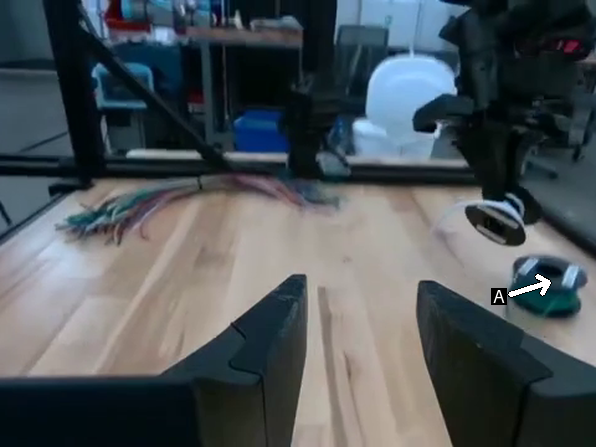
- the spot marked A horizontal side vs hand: right
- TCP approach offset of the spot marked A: 249 millimeters
